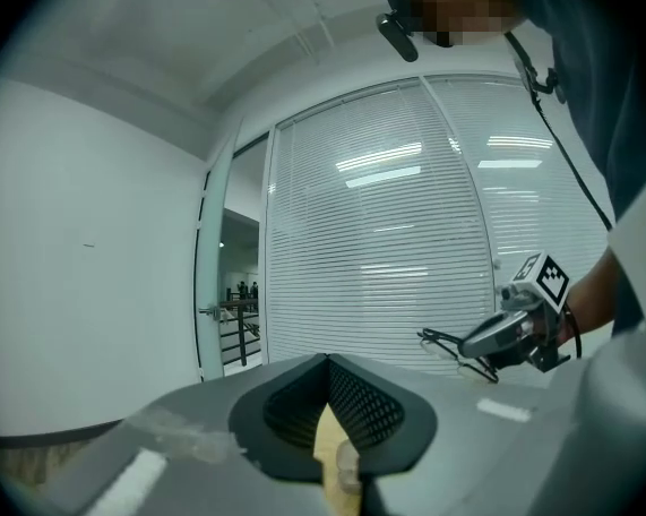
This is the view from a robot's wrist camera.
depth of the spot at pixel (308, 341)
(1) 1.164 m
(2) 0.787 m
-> 2
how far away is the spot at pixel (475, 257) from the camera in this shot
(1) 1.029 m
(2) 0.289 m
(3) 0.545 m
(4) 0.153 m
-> 3
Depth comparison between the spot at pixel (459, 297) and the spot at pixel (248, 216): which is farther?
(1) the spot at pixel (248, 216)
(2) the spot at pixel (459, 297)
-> 1
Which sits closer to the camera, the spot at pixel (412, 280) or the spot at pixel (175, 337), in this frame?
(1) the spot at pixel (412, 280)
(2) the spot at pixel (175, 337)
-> 1
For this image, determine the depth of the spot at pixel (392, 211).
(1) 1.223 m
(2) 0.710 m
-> 2
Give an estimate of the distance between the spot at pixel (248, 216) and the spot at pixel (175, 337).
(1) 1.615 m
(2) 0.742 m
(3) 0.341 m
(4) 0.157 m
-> 1
